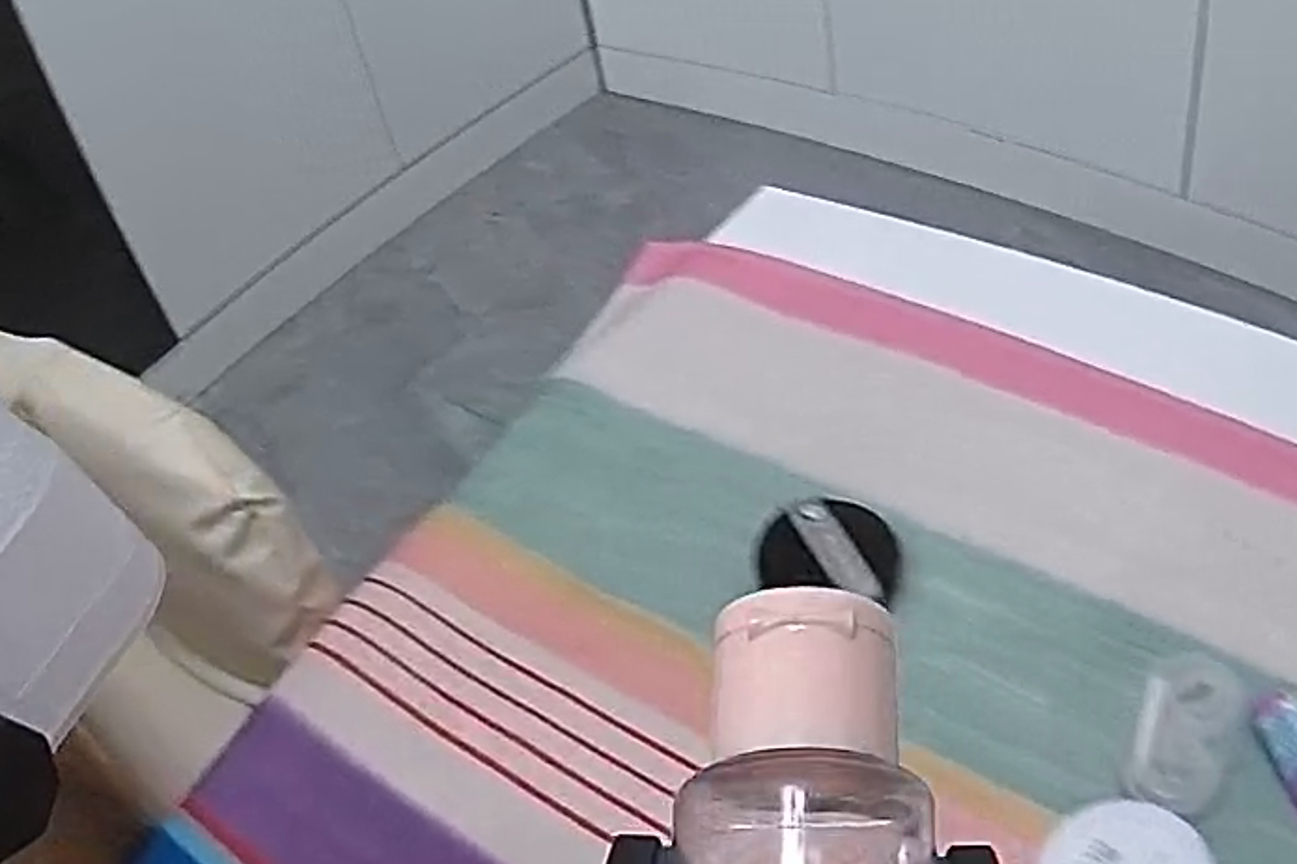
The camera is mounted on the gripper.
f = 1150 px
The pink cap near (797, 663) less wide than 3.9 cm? Yep.
